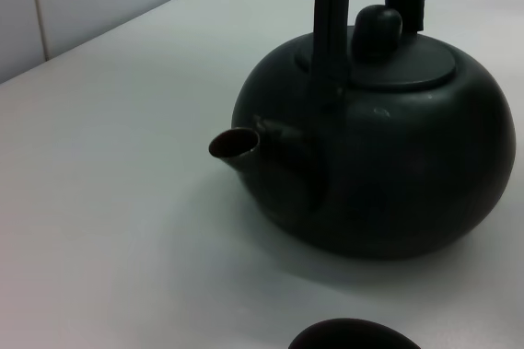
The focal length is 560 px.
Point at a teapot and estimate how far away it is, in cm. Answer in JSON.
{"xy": [376, 146], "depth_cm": 22.7}
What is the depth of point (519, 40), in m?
0.51
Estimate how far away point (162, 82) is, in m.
0.45
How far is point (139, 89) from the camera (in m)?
0.43
